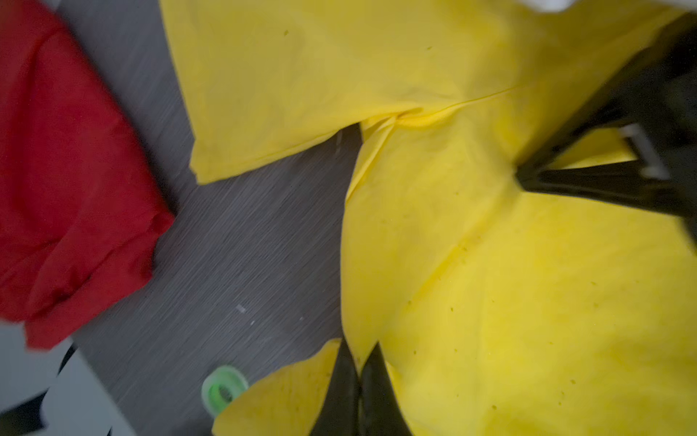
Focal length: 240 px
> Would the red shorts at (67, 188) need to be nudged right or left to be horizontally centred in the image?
Right
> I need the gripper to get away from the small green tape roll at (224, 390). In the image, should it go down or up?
Up
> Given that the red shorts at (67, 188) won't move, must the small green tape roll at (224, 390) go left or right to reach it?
Left
